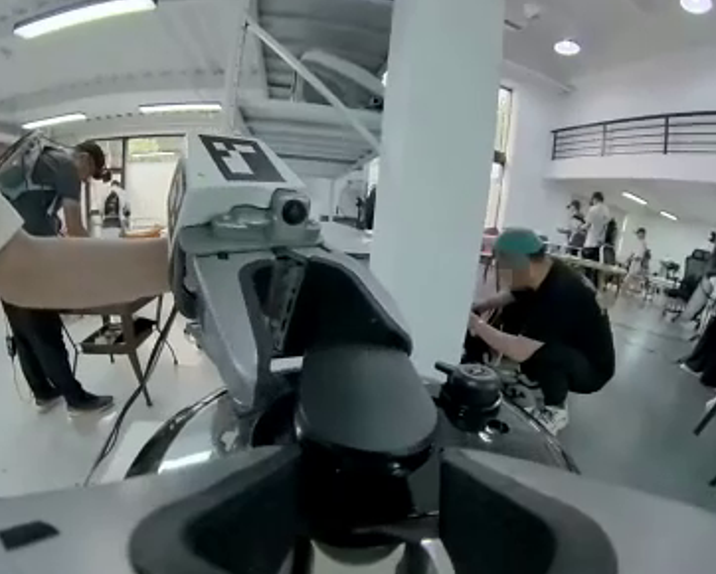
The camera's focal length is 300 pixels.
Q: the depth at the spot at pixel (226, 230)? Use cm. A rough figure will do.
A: Around 18cm
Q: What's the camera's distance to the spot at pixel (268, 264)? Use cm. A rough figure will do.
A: Around 18cm
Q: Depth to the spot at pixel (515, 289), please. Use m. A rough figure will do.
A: Around 1.21m
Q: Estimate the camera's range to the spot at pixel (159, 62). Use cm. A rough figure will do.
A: Around 281cm
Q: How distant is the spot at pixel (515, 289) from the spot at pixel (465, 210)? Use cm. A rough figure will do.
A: Around 67cm
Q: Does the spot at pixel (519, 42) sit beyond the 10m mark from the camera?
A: No
